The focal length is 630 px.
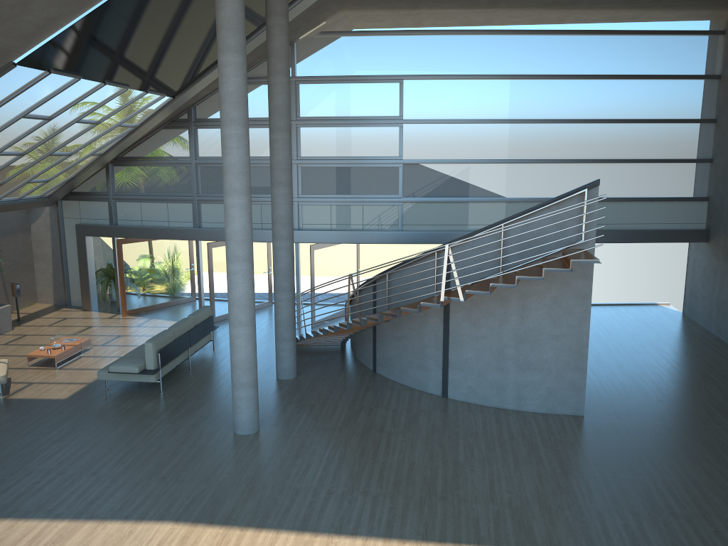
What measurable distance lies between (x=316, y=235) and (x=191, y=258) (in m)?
4.60

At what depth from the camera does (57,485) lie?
7766mm

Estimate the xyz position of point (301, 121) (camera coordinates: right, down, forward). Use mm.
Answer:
(-1446, -3487, 14485)

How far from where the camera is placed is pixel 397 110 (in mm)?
14294

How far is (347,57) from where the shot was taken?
1418 centimetres

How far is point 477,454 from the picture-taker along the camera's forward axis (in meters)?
8.54

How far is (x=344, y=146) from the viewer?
14.5 meters

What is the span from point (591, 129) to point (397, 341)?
7.23 metres

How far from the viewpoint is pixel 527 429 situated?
30.5 feet

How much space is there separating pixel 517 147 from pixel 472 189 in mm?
1392

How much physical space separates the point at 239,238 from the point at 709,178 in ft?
38.2

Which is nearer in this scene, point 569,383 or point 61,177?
point 569,383

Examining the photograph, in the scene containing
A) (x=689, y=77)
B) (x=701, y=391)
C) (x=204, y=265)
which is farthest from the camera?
(x=204, y=265)

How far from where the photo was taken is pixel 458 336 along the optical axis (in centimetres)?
1023

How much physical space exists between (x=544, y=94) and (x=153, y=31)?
8583 mm

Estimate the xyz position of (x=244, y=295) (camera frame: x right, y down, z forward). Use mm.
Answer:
(-1673, 313, 8806)

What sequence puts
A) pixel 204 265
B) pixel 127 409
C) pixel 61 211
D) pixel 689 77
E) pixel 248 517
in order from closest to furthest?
pixel 248 517, pixel 127 409, pixel 689 77, pixel 61 211, pixel 204 265

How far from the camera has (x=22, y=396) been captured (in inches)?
420

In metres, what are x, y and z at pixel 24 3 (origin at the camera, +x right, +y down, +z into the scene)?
(-4.01, -3.18, 7.45)

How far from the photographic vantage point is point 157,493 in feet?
24.9

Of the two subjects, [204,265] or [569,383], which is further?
[204,265]

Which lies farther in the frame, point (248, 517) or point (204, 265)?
point (204, 265)

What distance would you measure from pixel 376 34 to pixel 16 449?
10.6 metres
